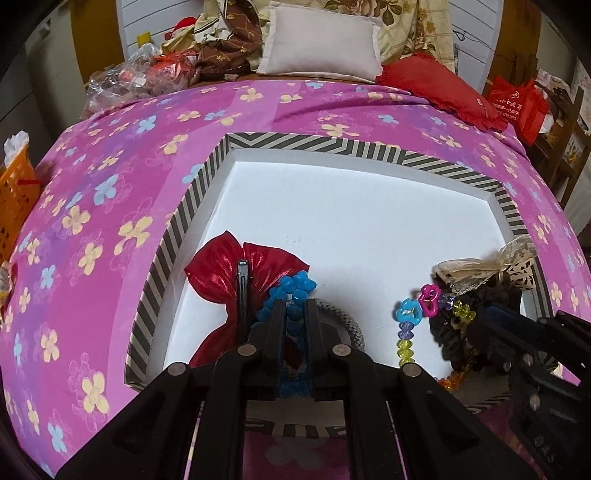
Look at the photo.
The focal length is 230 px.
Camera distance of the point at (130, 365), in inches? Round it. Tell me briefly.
I'd say 3 inches.
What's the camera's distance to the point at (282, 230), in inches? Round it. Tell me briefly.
7 inches.
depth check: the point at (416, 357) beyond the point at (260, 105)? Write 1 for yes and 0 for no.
0
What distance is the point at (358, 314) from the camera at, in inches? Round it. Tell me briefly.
I'd estimate 6 inches.
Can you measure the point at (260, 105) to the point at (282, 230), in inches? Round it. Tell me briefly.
The distance is about 10 inches.
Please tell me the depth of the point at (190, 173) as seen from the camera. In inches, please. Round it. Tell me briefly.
The camera is 9 inches from the point at (190, 173).
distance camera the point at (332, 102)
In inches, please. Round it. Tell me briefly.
Estimated at 12 inches.
